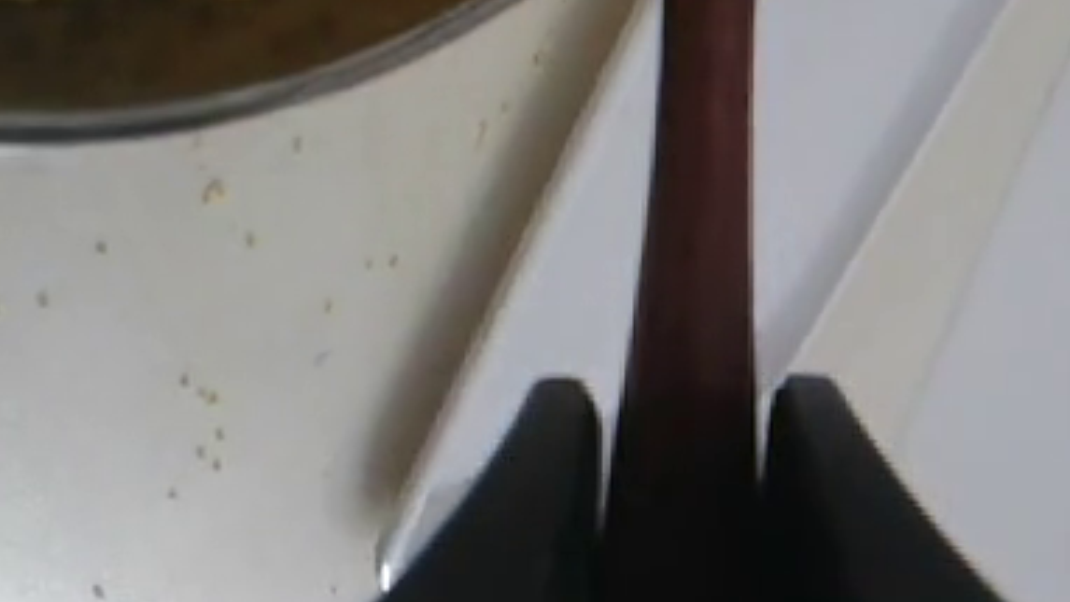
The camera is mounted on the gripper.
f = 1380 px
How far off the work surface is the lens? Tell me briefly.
The camera is at 5.5 inches.
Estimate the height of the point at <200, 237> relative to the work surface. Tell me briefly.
It's 0.0 inches up.
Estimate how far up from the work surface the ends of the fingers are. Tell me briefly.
The tips are 4.1 inches up.
